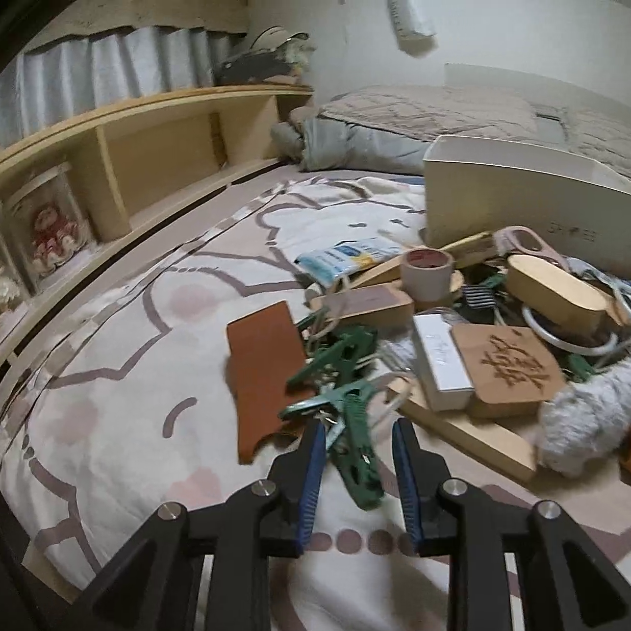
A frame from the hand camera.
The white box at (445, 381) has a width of 2.5cm.
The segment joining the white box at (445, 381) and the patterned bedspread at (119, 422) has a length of 20.2cm.
